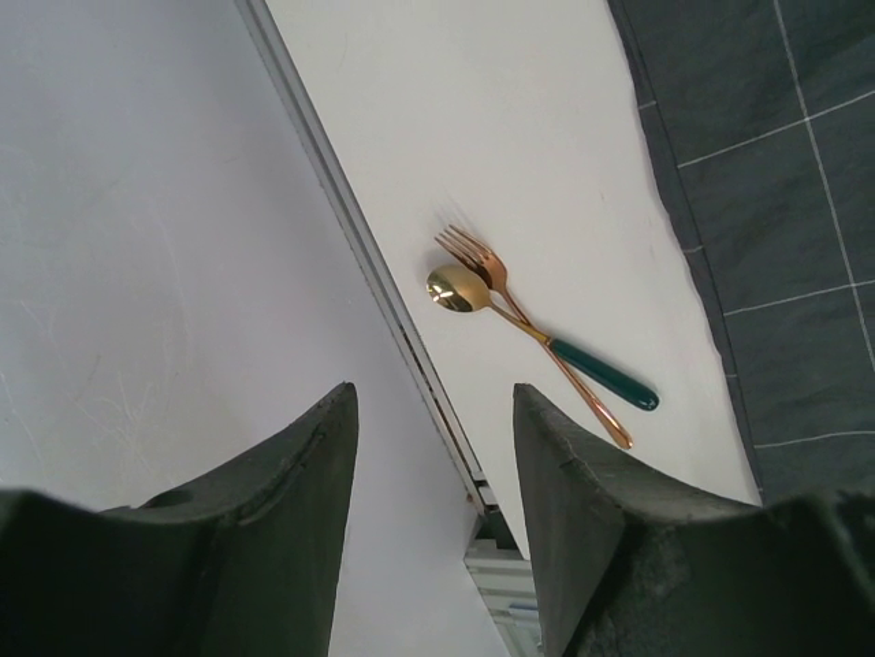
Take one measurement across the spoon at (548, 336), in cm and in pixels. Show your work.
Real size ≈ 18.0 cm
Edges: (429, 274), (653, 390)
Size in the image = √((653 − 429)² + (390 − 274)²) = 252 px
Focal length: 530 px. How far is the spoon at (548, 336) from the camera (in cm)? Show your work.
Distance from the camera = focal length × real size / size in the image = 530 × 18.0 / 252 = 37.9 cm
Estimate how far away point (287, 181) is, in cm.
45.8
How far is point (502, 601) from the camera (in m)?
0.551
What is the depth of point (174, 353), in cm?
35.1
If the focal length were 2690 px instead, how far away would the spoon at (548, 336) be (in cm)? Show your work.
Distance from the camera = focal length × real size / size in the image = 2690 × 18.0 / 252 = 192.1 cm
